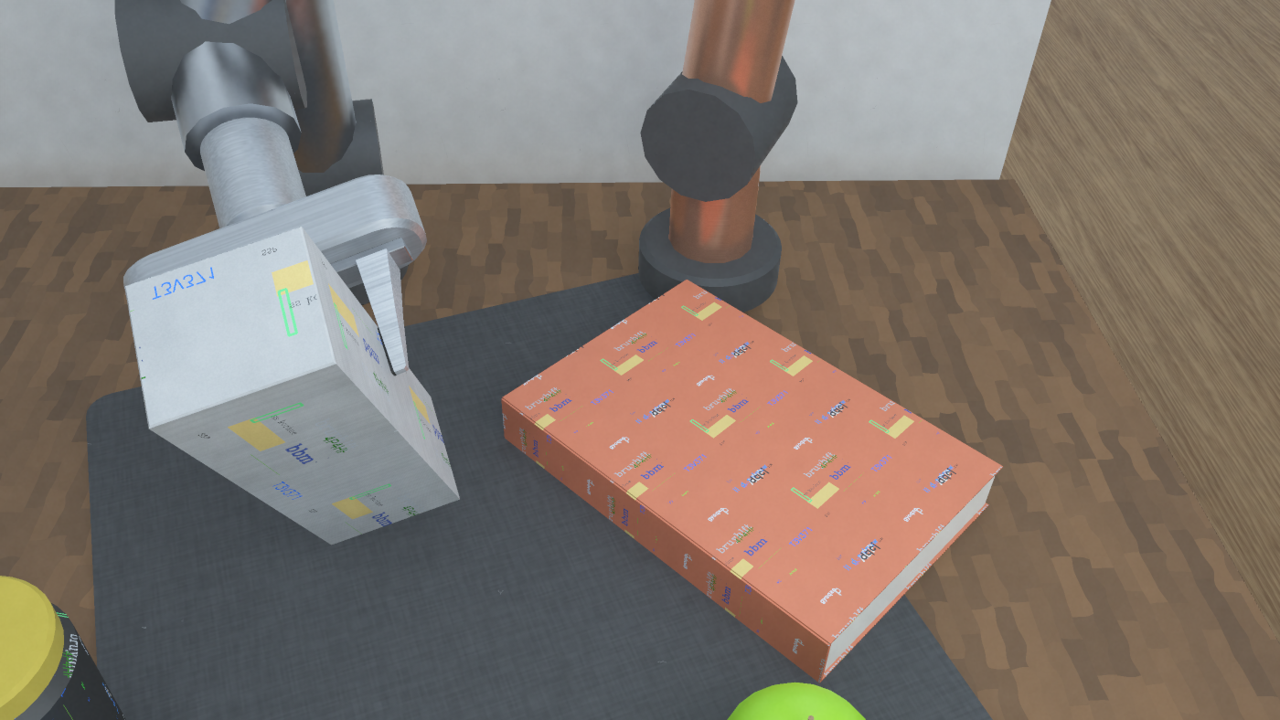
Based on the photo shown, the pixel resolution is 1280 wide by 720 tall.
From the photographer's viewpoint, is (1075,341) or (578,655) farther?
(1075,341)

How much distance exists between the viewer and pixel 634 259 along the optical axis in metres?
0.831

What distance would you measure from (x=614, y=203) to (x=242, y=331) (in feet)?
1.640

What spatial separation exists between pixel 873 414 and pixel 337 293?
13.39 inches

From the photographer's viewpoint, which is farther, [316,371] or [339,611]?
[339,611]

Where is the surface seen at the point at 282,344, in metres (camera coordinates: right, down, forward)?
(-0.137, -0.006, 0.417)

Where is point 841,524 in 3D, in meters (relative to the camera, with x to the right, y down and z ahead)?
(0.110, 0.090, 0.593)

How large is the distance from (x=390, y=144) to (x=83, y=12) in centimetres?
25.1

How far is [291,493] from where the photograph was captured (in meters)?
0.511

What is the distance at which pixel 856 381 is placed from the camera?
2.231 ft

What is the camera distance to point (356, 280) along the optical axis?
547 mm

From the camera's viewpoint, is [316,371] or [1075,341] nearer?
[316,371]

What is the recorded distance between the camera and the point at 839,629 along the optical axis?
0.543m

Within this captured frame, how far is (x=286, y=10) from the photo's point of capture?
584 millimetres

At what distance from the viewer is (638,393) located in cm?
66.7

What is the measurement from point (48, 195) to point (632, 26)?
49.1cm

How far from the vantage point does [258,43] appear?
573 mm
